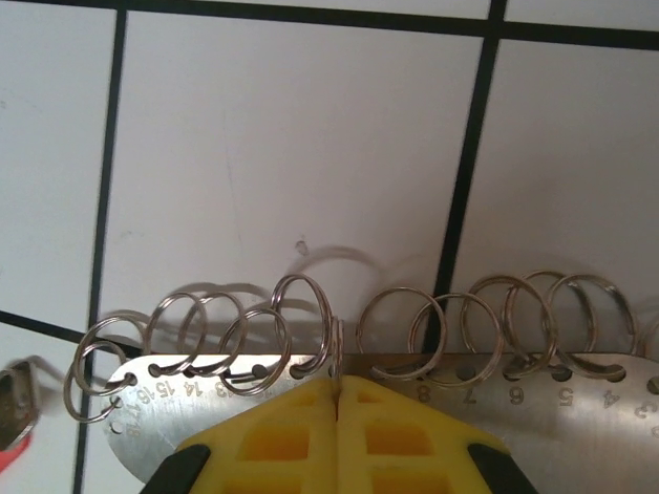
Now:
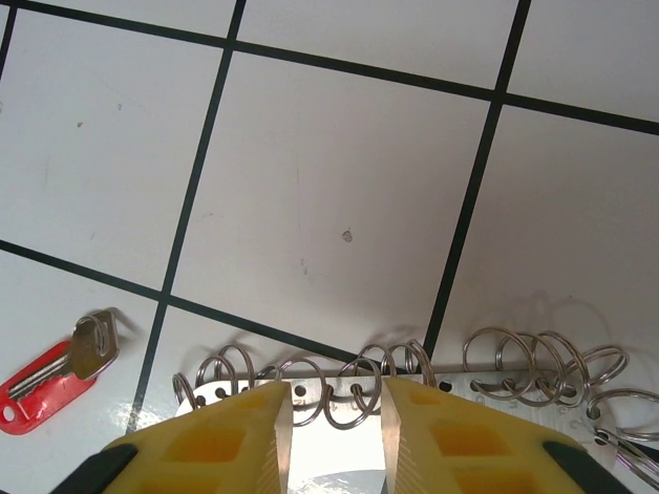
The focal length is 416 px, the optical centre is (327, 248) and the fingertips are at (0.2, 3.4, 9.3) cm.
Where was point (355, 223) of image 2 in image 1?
[309, 231]
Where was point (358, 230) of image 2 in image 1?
[313, 238]
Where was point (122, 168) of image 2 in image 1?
[19, 184]
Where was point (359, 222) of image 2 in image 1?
[315, 229]
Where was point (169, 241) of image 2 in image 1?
[86, 272]
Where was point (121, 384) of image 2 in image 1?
[57, 444]
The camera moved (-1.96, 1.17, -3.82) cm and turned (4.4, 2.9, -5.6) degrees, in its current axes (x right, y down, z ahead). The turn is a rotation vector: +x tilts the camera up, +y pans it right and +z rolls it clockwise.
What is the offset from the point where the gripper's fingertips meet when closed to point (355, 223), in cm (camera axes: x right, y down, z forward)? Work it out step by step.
Match in image 1: (309, 231)
Lens distortion: small
Without the rotation = (309, 231) rotated by (-4.4, -2.9, 5.6) degrees = (288, 260)
Disparity in x = 288 - 355 = -67 px
Pixels from centre = 288 - 327 = -39 px
Depth = (focal length · move right - pixels from centre · move ahead) / disparity = (416 · (-1.96) - (-39) · (-3.82)) / (-67) = (-815.36 - 148.98) / (-67) = -964.34 / (-67) = 14.4 cm
Right of the camera = (x - centre x) · depth / focal length = (355 - 327) · 14.4 / 416 = 1.0 cm
Down from the camera = (y - centre y) · depth / focal length = (223 - 248) · 14.4 / 416 = -0.9 cm
Offset = (right, down, depth) - fingertips = (1.0, -0.9, 14.4) - (0.2, 3.4, 9.3) = (0.8, -4.3, 5.1) cm
Would closing now pinch that exact spot? no
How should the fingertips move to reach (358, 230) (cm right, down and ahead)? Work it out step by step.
Match in image 1: (313, 238)
Lens distortion: small
Without the rotation = (313, 238) rotated by (-4.4, -2.9, 5.6) degrees = (291, 268)
Disparity in x = 291 - 358 = -67 px
Pixels from centre = 291 - 327 = -36 px
Depth = (focal length · move right - pixels from centre · move ahead) / disparity = (416 · (-1.96) - (-36) · (-3.82)) / (-67) = (-815.36 - 137.52) / (-67) = -952.88 / (-67) = 14.2 cm
Right of the camera = (x - centre x) · depth / focal length = (358 - 327) · 14.2 / 416 = 1.1 cm
Down from the camera = (y - centre y) · depth / focal length = (230 - 248) · 14.2 / 416 = -0.6 cm
Offset = (right, down, depth) - fingertips = (1.1, -0.6, 14.2) - (0.2, 3.4, 9.3) = (0.9, -4.0, 4.9) cm
Would closing now pinch that exact spot? no
